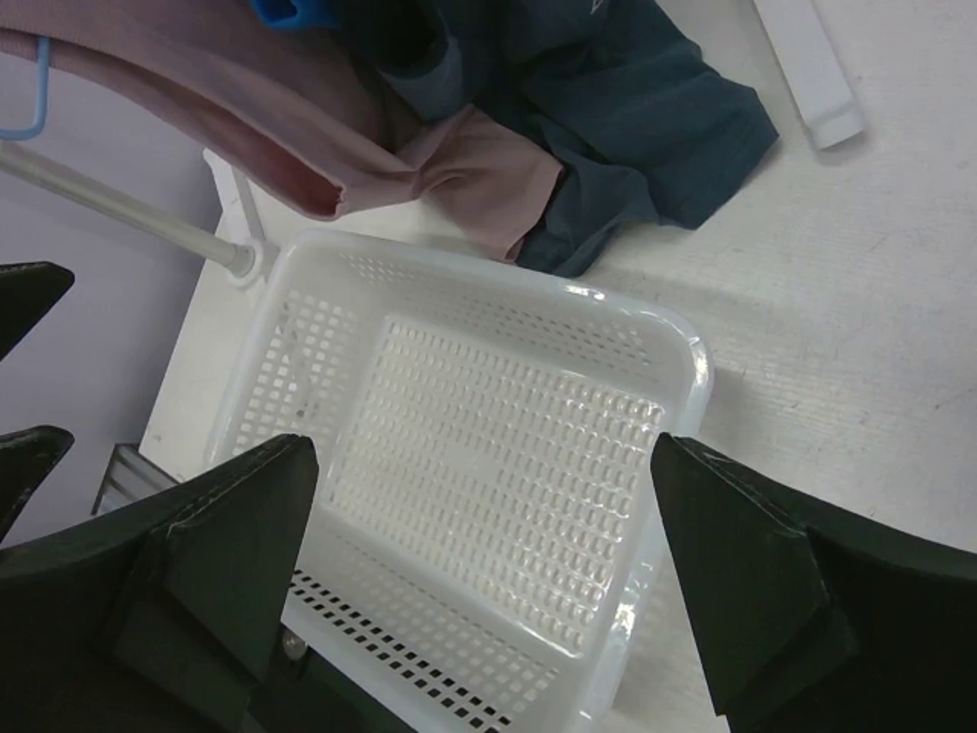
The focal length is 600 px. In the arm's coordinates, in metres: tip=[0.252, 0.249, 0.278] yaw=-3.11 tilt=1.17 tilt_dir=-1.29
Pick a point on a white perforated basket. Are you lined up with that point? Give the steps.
White perforated basket: pixel (696, 359)
Spot straight below the gripper: (697, 480)
Offset right in the image ≈ 0.024 m
Offset up in the image ≈ 0.053 m
Image right, in the arm's axes = (cos(yaw), sin(yaw)) = (cos(-3.11), sin(-3.11)) = (-1.000, -0.032)
Image up, in the arm's axes = (-sin(yaw), cos(yaw)) = (0.032, -1.000)
Move = offset right × image right + offset up × image up = 0.024 × (-1.000, -0.032) + 0.053 × (0.032, -1.000) = (-0.022, -0.054) m
New position = tip + move = (0.252, 0.249) + (-0.022, -0.054) = (0.230, 0.195) m
Length of the move = √((-0.022)² + (-0.054)²) = 0.058 m
Lined up (within 0.02 m)? 0.058 ≥ 0.02, so no
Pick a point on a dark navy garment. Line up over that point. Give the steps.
Dark navy garment: pixel (640, 107)
Spot straight below the gripper: (697, 480)
Offset right in the image ≈ -0.013 m
Offset up in the image ≈ 0.258 m
Image right, in the arm's axes = (cos(yaw), sin(yaw)) = (cos(-3.11), sin(-3.11)) = (-1.000, -0.032)
Image up, in the arm's axes = (-sin(yaw), cos(yaw)) = (0.032, -1.000)
Move = offset right × image right + offset up × image up = -0.013 × (-1.000, -0.032) + 0.258 × (0.032, -1.000) = (0.021, -0.258) m
New position = tip + move = (0.252, 0.249) + (0.021, -0.258) = (0.273, -0.009) m
Length of the move = √(0.021² + (-0.258)²) = 0.259 m
Lined up before moving (within 0.02 m)? 0.259 ≥ 0.02, so no
